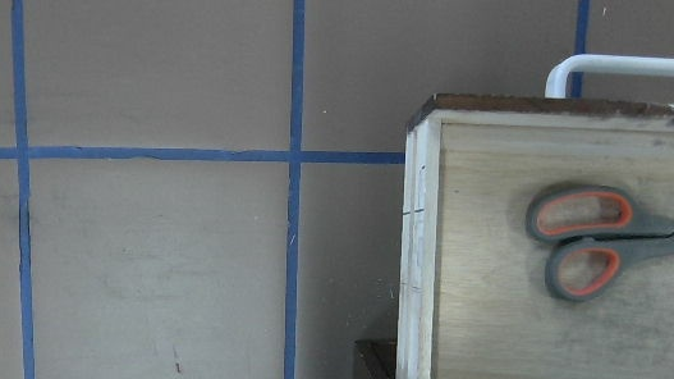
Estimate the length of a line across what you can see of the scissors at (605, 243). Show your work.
Actual span: about 6.4 cm
Endpoints: (586, 186), (617, 276)
Apparent span = sqrt((617 - 586)^2 + (276 - 186)^2) = 95 px
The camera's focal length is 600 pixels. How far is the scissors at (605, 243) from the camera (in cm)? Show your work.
Distance = focal length * actual span / apparent span = 600 * 6.4 / 95 = 40.4 cm
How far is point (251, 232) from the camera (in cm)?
53.0
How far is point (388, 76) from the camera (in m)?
0.512
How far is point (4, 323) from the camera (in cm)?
54.3
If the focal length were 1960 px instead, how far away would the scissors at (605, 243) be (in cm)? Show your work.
Distance = focal length * actual span / apparent span = 1960 * 6.4 / 95 = 132.0 cm
